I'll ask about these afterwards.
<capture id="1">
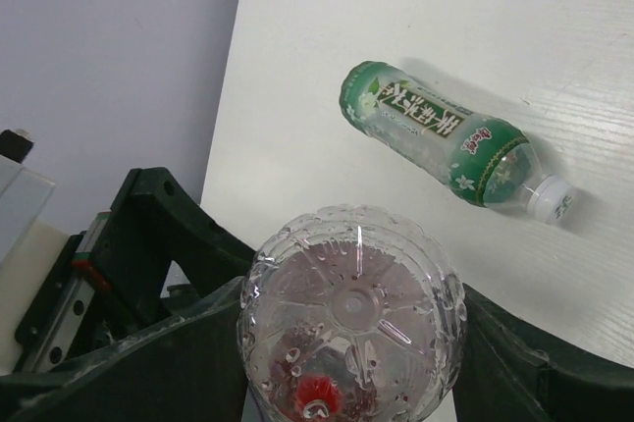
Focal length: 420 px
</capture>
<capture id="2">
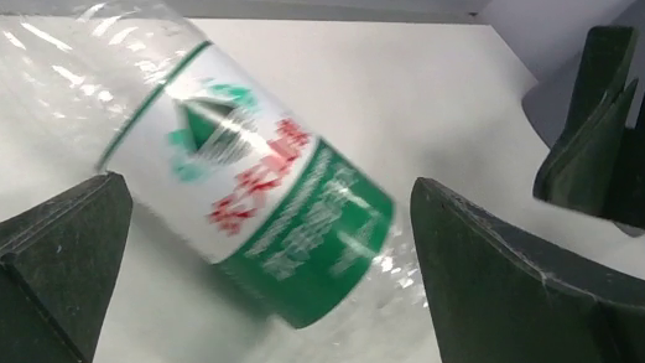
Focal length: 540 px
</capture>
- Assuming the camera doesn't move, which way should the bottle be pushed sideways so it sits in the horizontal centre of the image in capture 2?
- right
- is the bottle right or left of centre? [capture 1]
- right
